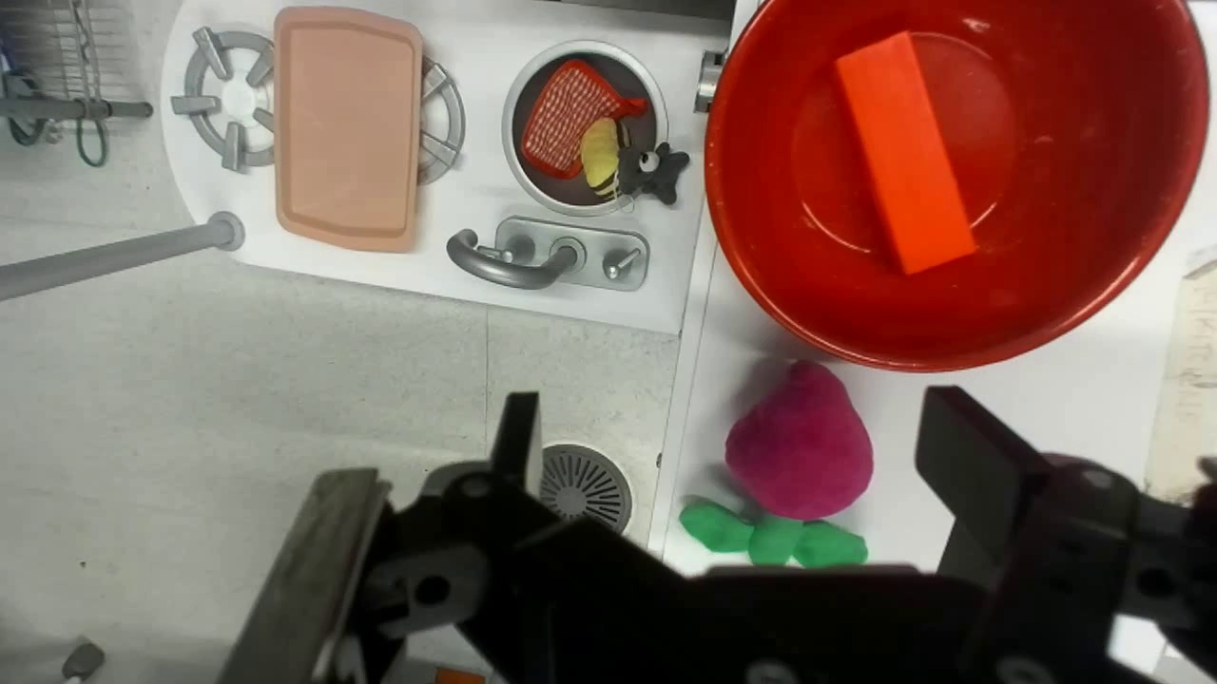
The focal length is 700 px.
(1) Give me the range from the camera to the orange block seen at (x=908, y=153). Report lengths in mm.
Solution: About 272 mm.
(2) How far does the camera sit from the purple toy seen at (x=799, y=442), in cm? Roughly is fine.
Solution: About 29 cm.
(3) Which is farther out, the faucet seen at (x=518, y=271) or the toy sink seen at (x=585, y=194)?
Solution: The toy sink.
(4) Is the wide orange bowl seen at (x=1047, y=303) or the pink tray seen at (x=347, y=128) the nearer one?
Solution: The wide orange bowl.
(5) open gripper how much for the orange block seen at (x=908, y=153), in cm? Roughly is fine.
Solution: About 3 cm.
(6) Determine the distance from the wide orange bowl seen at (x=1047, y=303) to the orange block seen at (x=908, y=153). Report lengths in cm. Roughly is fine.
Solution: About 8 cm.
